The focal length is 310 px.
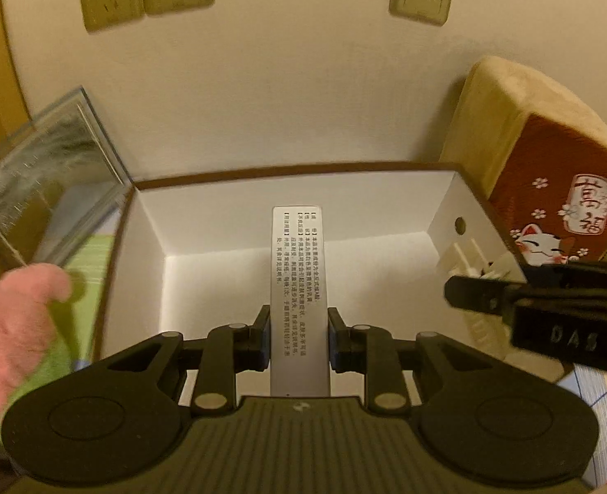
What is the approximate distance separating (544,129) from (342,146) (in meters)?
0.302

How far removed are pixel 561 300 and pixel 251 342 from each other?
0.399ft

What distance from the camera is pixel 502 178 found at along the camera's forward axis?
24.4cm

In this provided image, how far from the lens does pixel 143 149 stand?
15.32 inches

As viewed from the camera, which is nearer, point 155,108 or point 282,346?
point 282,346

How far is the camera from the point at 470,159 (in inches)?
12.32

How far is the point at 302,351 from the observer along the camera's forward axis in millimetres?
125

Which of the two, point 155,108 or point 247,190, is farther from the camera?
point 155,108

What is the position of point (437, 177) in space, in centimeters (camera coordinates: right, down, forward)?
(14.7, -7.5, 30.6)

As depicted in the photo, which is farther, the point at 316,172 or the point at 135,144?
the point at 135,144

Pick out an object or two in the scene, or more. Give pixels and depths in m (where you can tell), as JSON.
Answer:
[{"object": "red lucky-cat cushion", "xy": [556, 191], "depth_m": 0.232}, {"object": "clip", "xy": [486, 325]}, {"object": "long white printed carton", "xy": [299, 274], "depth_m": 0.139}]

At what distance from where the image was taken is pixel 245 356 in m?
0.100

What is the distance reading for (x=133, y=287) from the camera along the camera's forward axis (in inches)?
9.22

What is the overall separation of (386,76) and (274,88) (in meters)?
0.155

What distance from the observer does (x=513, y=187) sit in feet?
0.810

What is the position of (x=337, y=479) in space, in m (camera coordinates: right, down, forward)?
(0.006, 0.039, 0.040)

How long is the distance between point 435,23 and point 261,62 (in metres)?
0.240

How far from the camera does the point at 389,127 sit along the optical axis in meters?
0.429
